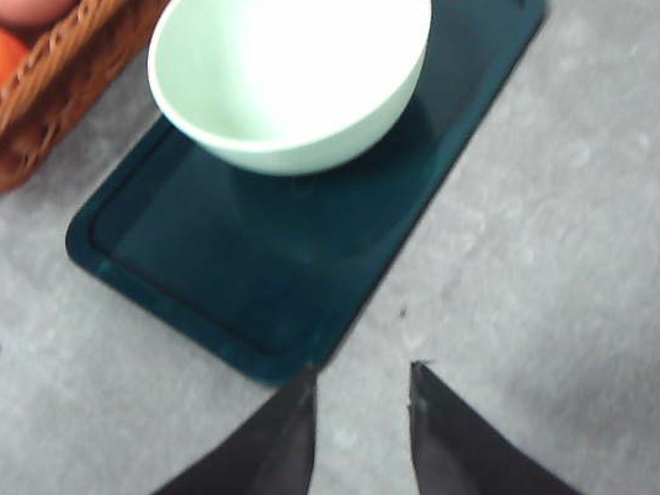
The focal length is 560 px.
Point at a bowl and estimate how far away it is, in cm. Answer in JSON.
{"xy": [286, 58], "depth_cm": 30.9}
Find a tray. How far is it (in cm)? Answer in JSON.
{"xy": [261, 267], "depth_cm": 27.3}
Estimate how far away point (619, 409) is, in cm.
22.4
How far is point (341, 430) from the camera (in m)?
0.24
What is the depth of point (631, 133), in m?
0.28
